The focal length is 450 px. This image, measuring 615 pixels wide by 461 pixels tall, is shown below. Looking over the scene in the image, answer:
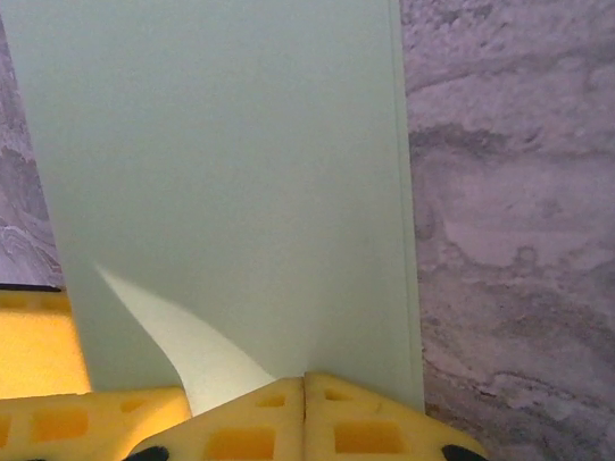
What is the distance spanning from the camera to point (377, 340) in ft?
0.26

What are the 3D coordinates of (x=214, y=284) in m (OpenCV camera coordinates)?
(-0.020, 0.012, 0.097)

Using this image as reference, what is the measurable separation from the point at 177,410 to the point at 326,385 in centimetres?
4.0

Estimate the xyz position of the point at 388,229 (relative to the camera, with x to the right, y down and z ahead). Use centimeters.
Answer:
(1.3, 0.0, 7.2)

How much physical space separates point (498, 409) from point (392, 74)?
2.12 inches

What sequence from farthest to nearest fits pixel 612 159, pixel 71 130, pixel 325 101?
pixel 71 130 → pixel 325 101 → pixel 612 159

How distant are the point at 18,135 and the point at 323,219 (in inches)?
5.78

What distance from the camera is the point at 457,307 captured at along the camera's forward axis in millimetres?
69

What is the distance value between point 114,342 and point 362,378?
6.6cm

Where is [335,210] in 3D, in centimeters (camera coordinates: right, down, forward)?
(0.5, -0.3, 7.7)

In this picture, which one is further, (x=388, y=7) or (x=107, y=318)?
(x=107, y=318)

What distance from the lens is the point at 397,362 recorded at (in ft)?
0.26

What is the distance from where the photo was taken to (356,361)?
8.3 centimetres

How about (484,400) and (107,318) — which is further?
(107,318)

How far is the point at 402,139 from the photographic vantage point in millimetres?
68

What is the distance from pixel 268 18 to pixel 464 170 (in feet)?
0.14

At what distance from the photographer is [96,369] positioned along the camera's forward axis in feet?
0.38

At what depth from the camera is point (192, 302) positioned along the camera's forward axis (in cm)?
10.1

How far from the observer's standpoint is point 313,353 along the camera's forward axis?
0.09 m

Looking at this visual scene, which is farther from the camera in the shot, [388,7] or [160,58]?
[160,58]

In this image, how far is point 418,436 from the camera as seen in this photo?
66 mm

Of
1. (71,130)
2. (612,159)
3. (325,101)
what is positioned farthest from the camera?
(71,130)

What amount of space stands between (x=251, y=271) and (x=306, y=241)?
0.62 inches
